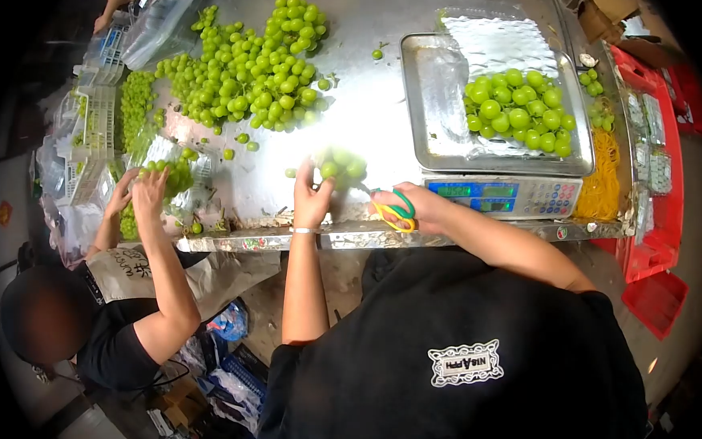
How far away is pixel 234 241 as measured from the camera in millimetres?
479

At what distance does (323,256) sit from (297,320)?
1.13 meters

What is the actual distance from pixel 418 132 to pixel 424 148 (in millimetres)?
26

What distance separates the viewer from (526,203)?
1.163 feet

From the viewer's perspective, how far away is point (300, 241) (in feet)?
1.25

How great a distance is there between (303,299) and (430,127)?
12.69 inches

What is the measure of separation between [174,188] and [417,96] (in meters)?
0.51

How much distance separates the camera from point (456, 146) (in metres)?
0.33

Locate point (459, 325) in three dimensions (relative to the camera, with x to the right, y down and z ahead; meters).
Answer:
(0.089, 0.085, 0.173)

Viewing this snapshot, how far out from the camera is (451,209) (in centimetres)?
29.7

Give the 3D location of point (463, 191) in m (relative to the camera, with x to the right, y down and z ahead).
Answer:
(0.181, -0.048, 0.368)

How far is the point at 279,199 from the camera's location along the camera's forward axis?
520mm

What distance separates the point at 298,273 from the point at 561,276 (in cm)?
38.2

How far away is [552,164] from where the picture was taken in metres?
0.27

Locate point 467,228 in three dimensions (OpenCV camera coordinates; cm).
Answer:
(14.8, 1.0, 28.8)

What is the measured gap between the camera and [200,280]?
1.813 feet

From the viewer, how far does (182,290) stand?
35.4 centimetres
